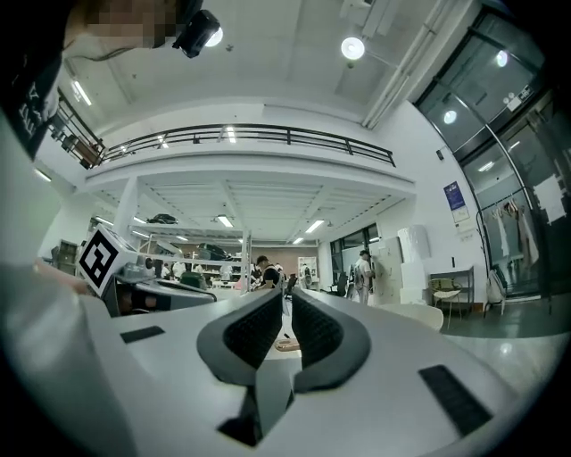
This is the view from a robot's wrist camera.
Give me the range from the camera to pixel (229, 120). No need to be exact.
13ft
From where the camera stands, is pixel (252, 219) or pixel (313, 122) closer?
pixel (313, 122)
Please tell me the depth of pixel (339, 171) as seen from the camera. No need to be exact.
6ft
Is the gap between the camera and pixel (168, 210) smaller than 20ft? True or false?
true
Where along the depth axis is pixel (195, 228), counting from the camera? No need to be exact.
5ft
